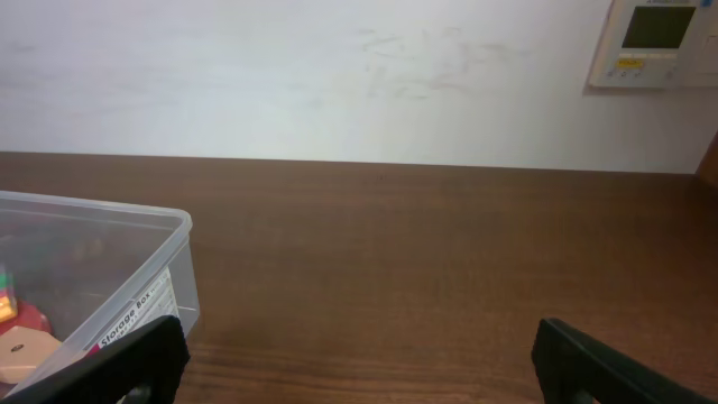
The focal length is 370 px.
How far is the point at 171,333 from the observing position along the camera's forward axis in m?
0.089

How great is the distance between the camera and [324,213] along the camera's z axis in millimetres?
482

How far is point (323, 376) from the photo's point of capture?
0.273 m

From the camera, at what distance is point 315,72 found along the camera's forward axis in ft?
1.849

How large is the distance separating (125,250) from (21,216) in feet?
0.294

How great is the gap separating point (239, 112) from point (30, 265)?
0.351 metres

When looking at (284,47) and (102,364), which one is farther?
(284,47)

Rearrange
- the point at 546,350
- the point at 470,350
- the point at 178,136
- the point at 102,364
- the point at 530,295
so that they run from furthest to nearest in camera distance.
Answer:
the point at 178,136, the point at 530,295, the point at 470,350, the point at 546,350, the point at 102,364

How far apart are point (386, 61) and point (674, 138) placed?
492 mm

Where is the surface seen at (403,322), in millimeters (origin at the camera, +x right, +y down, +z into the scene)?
(42, 108, 321)

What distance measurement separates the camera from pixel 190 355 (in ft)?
0.941

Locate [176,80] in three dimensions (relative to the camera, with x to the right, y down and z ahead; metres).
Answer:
(-0.284, -0.192, 0.575)

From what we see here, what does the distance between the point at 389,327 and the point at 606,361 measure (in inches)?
10.23

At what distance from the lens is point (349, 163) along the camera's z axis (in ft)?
2.056

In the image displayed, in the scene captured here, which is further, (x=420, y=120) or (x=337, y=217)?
(x=420, y=120)

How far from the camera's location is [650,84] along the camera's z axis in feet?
1.789

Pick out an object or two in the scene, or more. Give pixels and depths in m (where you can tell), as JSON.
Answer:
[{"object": "wall control panel", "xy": [656, 39], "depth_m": 0.509}, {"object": "clear plastic container", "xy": [169, 240]}, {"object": "white wall", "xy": [338, 79], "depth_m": 0.567}]

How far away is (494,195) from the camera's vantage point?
53.4cm
